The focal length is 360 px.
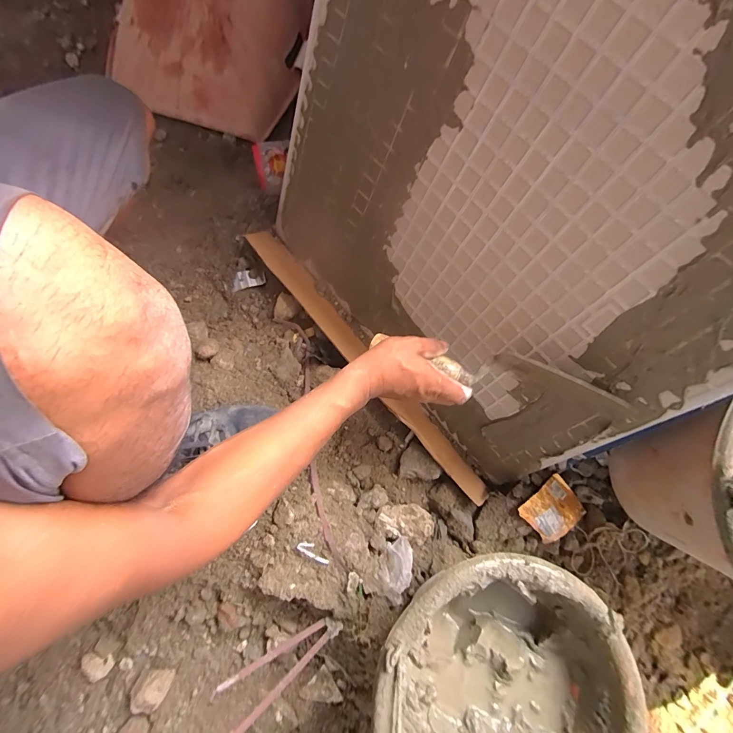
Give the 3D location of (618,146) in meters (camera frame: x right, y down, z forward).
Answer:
(0.203, -0.178, 0.294)

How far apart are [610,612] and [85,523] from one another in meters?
0.457

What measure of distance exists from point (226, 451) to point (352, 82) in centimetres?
44.4

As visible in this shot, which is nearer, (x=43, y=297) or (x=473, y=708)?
(x=43, y=297)

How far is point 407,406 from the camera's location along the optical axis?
58.7cm

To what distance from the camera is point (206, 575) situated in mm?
480

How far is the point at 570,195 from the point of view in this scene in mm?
332

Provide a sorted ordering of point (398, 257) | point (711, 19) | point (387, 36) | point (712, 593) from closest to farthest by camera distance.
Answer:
point (711, 19)
point (387, 36)
point (398, 257)
point (712, 593)

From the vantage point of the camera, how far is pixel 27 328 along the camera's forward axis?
14.2 cm

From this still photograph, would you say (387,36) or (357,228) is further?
(357,228)

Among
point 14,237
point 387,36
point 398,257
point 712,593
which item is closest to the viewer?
point 14,237

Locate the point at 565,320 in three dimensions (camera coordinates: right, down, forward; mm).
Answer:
(210, -49, 384)

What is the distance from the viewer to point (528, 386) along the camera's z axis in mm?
449

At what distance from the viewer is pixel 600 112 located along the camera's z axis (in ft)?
0.959

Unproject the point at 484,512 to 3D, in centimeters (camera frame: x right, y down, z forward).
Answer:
(17.5, 21.6, 54.1)

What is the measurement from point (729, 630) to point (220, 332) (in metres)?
0.937

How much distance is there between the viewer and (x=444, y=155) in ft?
1.311

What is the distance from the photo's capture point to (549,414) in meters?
0.445

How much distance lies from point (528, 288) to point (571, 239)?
0.064 metres

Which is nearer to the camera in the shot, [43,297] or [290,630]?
[43,297]

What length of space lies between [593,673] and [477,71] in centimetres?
61.1

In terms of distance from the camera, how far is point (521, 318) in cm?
41.8
